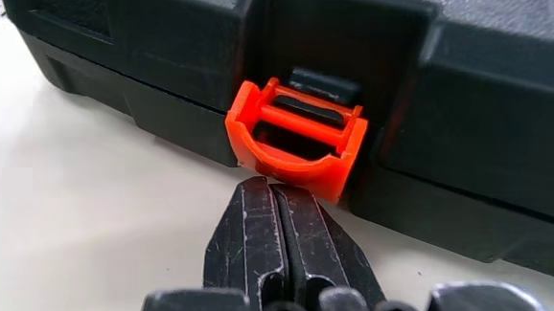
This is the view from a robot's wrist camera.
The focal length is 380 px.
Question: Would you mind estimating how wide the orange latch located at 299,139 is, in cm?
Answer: 2.7

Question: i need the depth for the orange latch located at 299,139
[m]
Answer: 0.085

